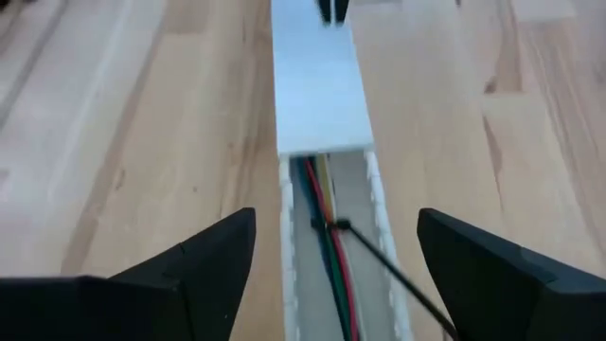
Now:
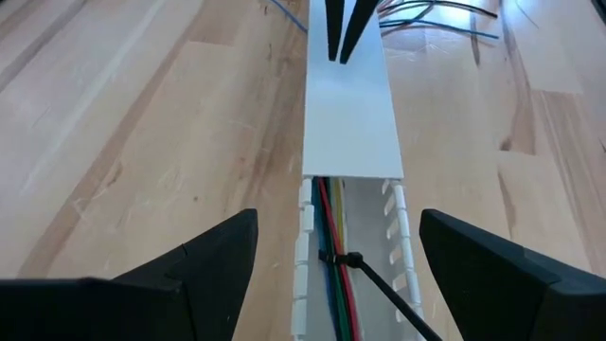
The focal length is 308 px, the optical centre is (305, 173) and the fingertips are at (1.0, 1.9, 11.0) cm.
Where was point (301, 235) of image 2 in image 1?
[284, 212]
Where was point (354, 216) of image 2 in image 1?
[341, 183]
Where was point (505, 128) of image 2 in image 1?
[489, 69]
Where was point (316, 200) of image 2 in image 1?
[302, 174]
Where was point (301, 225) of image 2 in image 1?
[283, 202]
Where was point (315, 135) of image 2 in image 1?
[286, 118]
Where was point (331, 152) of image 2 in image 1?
[303, 131]
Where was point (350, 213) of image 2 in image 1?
[337, 180]
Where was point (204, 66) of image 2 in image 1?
[183, 59]
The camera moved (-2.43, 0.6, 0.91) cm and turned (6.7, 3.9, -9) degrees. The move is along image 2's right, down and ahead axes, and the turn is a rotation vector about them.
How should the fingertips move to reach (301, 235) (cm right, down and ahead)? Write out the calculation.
Match in image 1: (284, 212)
Lens distortion: small
With the camera's turn undone = (284, 212) rotated by (-6.7, -3.9, 9) degrees = (253, 244)
Parallax in x = 253 − 301 = -48 px
Pixels from centre = 253 − 305 = -52 px
Depth = (focal length × move right − pixels from centre × move ahead) ÷ parallax = (308 × (-2.43) − (-52) × 0.91) ÷ (-48) = (-748.44 − (-47.32)) ÷ (-48) = -701.12 ÷ (-48) = 14.6 cm
Right of the camera = (x − centre x) × depth ÷ focal length = (301 − 305) × 14.6 ÷ 308 = -0.2 cm
Down from the camera = (y − centre y) × depth ÷ focal length = (235 − 173) × 14.6 ÷ 308 = 2.9 cm
From the fingertips = (right, down, depth) − fingertips = (-0.2, 2.9, 14.6) − (1.0, 1.9, 11.0) = (-1.2, 1.0, 3.6) cm
Between the fingers? no
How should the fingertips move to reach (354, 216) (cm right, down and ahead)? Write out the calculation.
Match in image 1: (341, 183)
Lens distortion: small
With the camera's turn undone = (341, 183) rotated by (-6.7, -3.9, 9) degrees = (315, 223)
Parallax in x = 315 − 354 = -39 px
Pixels from centre = 315 − 305 = 10 px
Depth = (focal length × move right − pixels from centre × move ahead) ÷ parallax = (308 × (-2.43) − 10 × 0.91) ÷ (-39) = (-748.44 − 9.1) ÷ (-39) = -757.54 ÷ (-39) = 19.4 cm
Right of the camera = (x − centre x) × depth ÷ focal length = (354 − 305) × 19.4 ÷ 308 = 3.1 cm
Down from the camera = (y − centre y) × depth ÷ focal length = (216 − 173) × 19.4 ÷ 308 = 2.7 cm
From the fingertips = (right, down, depth) − fingertips = (3.1, 2.7, 19.4) − (1.0, 1.9, 11.0) = (2.1, 0.8, 8.4) cm
Between the fingers? no
